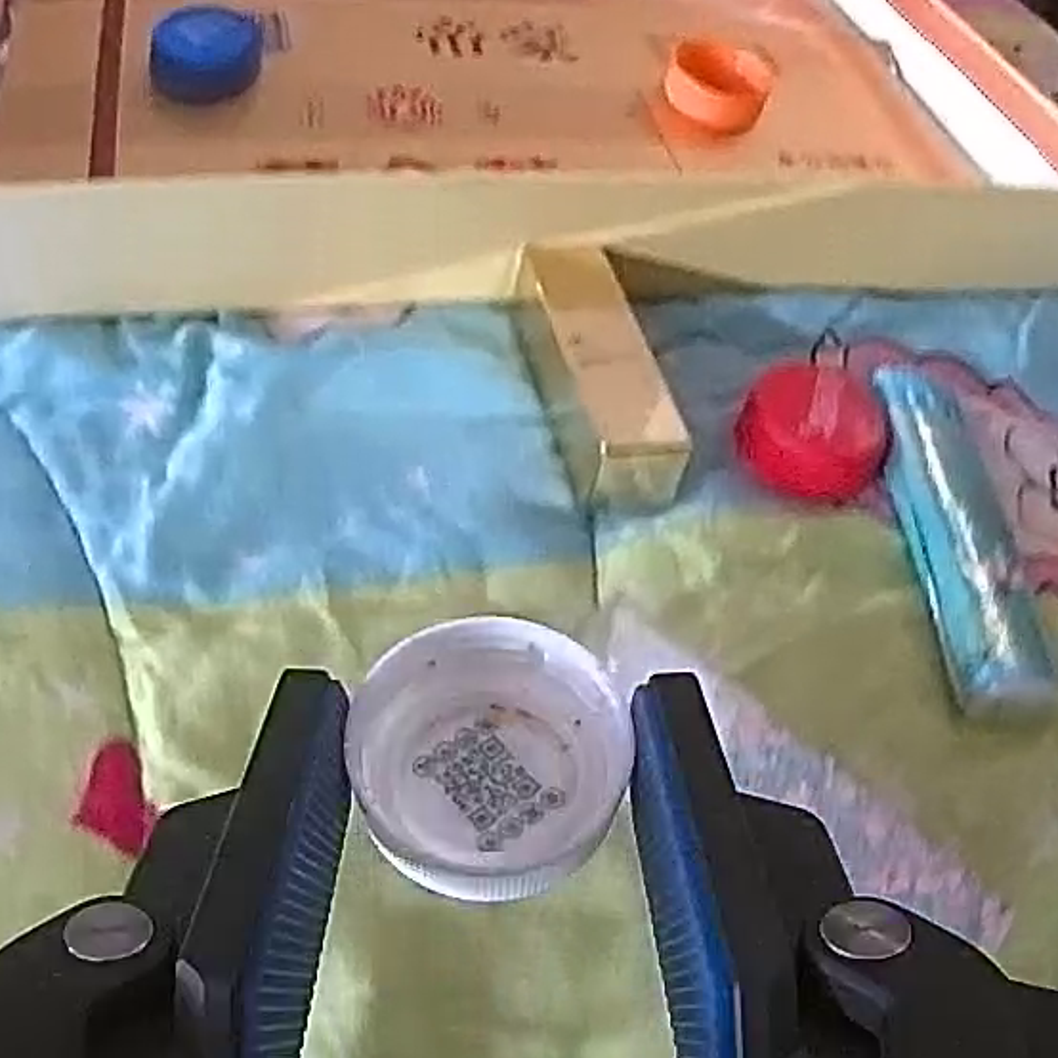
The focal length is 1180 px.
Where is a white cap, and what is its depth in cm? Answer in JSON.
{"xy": [493, 749], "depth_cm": 11.6}
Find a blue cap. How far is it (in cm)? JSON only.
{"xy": [207, 52], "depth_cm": 28.8}
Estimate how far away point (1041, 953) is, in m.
0.160
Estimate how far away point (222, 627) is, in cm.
18.6
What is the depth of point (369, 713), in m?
0.117
